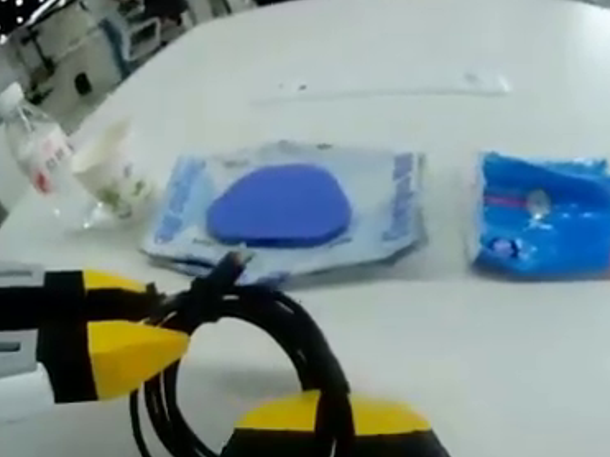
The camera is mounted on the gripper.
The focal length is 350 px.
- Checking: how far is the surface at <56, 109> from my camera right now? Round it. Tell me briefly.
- 375cm from the camera.
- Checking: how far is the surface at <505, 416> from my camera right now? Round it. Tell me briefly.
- 13cm from the camera.
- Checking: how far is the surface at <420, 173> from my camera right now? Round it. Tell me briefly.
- 23cm from the camera.
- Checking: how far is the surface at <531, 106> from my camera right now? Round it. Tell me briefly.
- 28cm from the camera.
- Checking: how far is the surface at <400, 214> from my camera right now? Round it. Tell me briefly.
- 21cm from the camera.
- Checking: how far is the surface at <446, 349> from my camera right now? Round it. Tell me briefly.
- 17cm from the camera.
